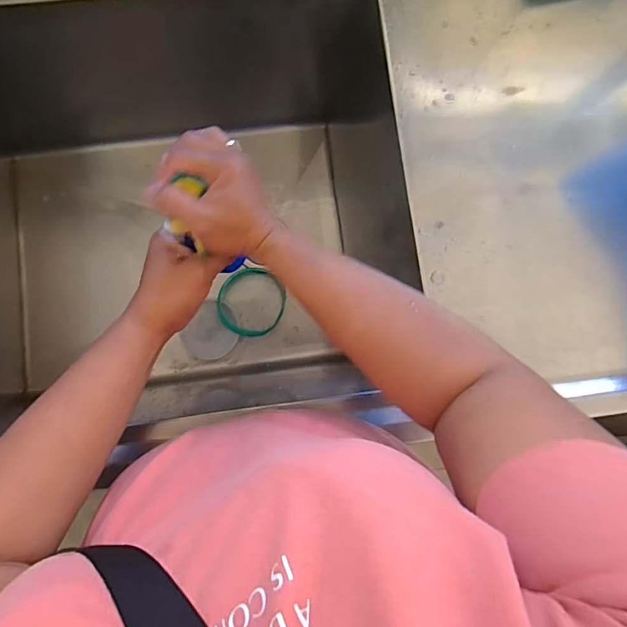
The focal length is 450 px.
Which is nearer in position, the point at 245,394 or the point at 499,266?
the point at 499,266

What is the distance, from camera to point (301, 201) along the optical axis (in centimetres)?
87.6

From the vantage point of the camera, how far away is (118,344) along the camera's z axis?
36.7 cm

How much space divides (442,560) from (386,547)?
2.1cm

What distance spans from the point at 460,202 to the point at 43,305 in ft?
2.419

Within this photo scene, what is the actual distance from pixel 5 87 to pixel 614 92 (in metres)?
0.866

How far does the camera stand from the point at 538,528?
213mm

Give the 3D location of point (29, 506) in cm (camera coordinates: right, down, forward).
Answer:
(-19.2, 12.8, 30.3)

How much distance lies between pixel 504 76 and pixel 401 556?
51.0 cm

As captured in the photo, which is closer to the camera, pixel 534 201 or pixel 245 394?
pixel 534 201

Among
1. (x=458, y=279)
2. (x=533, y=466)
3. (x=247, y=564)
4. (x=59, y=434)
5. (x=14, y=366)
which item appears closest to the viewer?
(x=247, y=564)

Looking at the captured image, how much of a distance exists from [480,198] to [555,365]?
19.1 centimetres

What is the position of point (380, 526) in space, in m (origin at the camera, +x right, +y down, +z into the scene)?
(0.027, 0.087, 0.200)

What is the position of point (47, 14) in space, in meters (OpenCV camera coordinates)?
(-0.425, -0.478, 0.641)

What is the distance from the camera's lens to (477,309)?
1.624ft

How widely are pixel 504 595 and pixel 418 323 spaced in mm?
192

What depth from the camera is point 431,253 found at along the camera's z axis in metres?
0.488

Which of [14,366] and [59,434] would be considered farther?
[14,366]

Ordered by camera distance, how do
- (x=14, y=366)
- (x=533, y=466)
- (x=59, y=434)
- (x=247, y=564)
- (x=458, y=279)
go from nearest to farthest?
(x=247, y=564) → (x=533, y=466) → (x=59, y=434) → (x=458, y=279) → (x=14, y=366)

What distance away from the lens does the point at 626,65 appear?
0.515 meters

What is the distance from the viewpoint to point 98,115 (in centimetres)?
81.4

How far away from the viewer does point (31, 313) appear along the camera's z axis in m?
0.792

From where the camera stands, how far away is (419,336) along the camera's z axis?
1.101 feet
